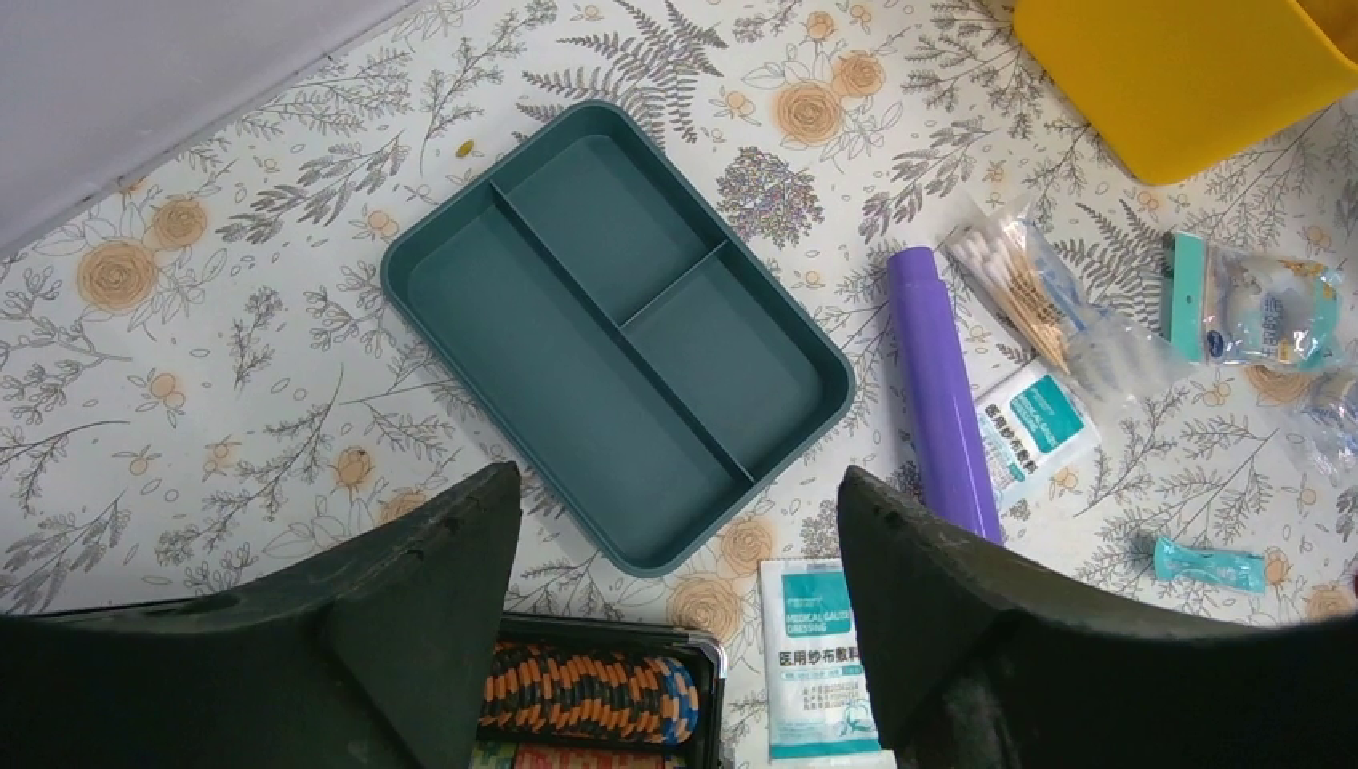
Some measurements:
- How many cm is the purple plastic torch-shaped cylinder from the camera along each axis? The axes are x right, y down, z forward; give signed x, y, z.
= (13.6, 3.1, 34.8)
